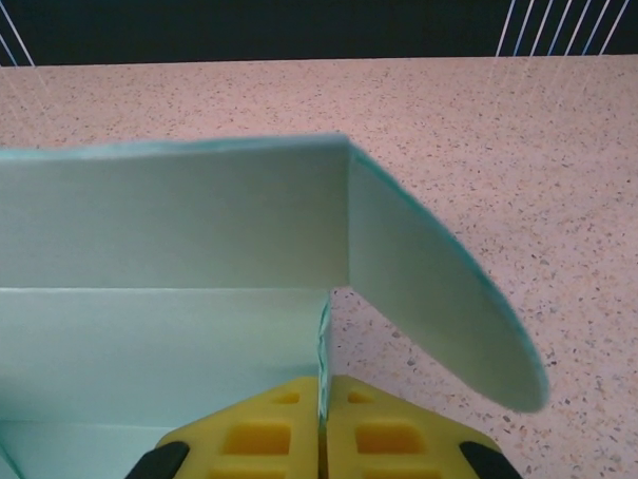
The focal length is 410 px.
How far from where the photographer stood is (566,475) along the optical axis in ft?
0.59

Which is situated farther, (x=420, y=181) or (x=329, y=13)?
(x=329, y=13)

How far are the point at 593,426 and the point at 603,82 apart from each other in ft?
1.16

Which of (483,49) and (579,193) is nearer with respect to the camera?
(579,193)

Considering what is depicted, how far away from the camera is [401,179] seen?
312 mm

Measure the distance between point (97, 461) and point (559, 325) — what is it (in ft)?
0.79

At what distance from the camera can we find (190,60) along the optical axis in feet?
1.45

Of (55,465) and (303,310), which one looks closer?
(303,310)

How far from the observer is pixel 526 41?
1.419 feet

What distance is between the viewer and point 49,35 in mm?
422

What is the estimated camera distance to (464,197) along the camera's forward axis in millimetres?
299

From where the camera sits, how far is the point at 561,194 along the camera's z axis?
0.30 metres

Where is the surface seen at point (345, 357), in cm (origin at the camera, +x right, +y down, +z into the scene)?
(1.4, 6.2, 21.8)

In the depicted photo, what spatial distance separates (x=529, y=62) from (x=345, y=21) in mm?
198

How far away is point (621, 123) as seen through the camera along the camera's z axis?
0.36 metres

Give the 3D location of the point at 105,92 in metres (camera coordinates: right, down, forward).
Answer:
(-0.211, -0.145, 0.405)

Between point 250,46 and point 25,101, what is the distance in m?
0.23
